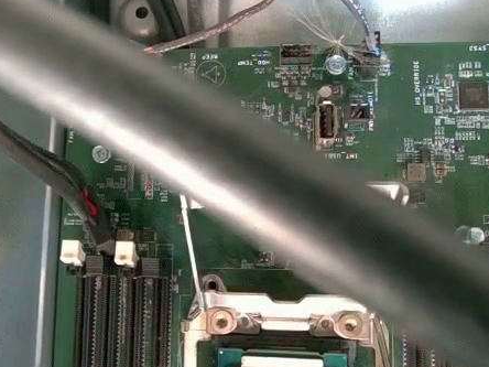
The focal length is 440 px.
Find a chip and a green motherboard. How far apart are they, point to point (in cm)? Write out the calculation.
Chip: at (474, 93), depth ≈ 16.4 cm
Green motherboard: at (462, 123), depth ≈ 16.4 cm
Difference in the image plane ≈ 1.3 cm
Depth difference = 16.4 − 16.4 = 0.0 cm
Total distance = √(difference in the image plane² + depth difference²) = √(1.3² + 0.0²) = 1.3 cm
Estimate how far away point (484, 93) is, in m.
0.164
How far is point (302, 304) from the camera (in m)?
0.155
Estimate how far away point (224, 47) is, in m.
0.177
